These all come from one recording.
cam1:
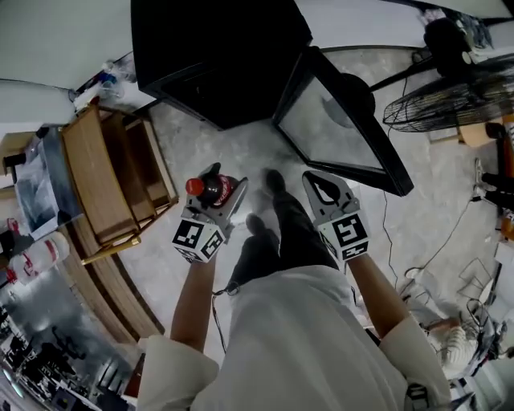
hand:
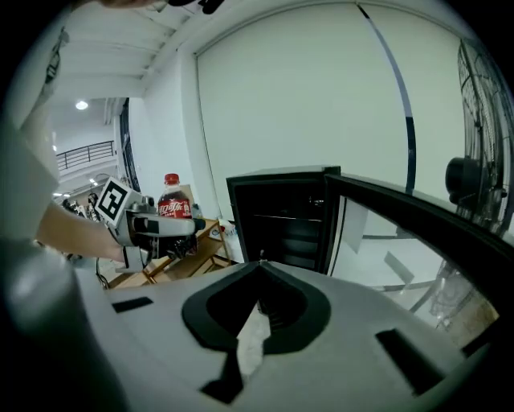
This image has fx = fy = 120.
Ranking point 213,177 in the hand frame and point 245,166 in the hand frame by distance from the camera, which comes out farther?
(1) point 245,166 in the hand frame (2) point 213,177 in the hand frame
2
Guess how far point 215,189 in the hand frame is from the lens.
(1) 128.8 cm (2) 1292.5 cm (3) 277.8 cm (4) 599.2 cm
1
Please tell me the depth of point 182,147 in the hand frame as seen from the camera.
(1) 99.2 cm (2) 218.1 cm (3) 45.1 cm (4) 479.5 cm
1
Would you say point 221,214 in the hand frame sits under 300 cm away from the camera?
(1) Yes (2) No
1
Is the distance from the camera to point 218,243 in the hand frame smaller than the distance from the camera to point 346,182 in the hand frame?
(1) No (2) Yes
1
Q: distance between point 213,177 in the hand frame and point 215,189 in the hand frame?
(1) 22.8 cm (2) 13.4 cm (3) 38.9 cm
2
